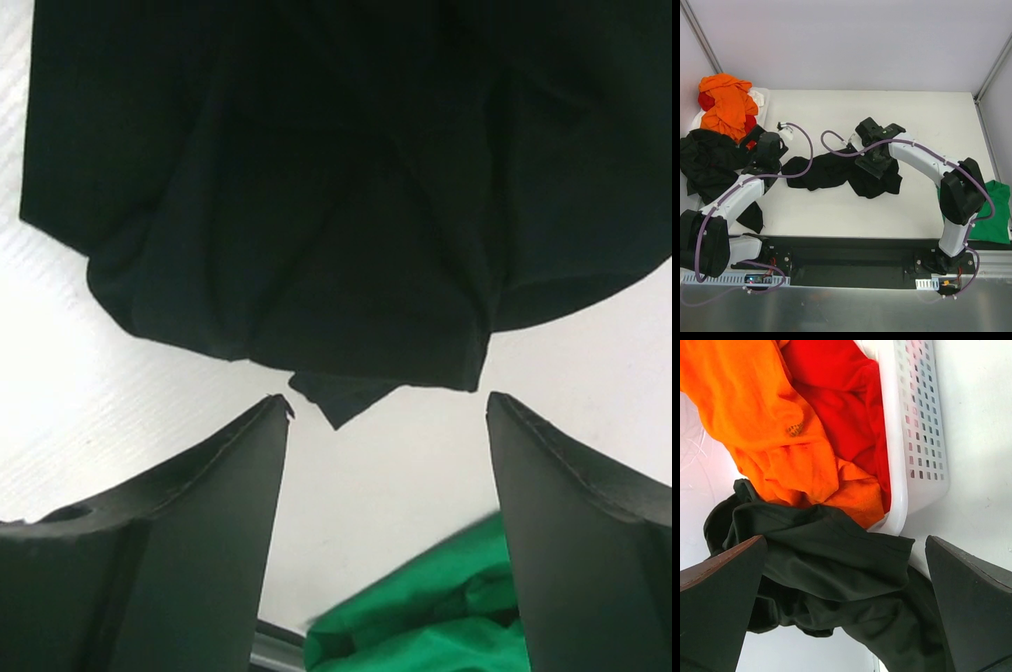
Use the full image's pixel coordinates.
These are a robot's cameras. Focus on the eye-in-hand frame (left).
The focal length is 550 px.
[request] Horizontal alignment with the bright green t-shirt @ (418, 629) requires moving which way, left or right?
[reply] right
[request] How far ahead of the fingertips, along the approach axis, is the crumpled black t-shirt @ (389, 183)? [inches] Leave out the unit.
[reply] 2.1
